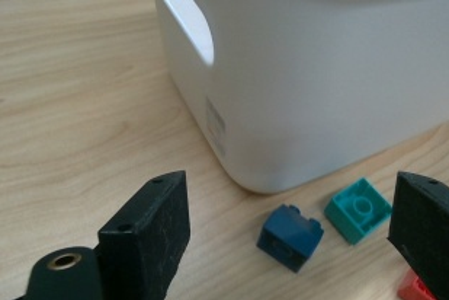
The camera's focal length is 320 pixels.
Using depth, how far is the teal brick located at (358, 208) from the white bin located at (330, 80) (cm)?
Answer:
That's roughly 11.2 cm.
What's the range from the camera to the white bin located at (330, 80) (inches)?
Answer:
The depth is 5.1 in.
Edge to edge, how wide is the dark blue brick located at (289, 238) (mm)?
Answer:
Something like 31 mm.
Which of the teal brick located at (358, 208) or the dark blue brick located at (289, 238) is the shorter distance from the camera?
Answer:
The nearer one is the dark blue brick.
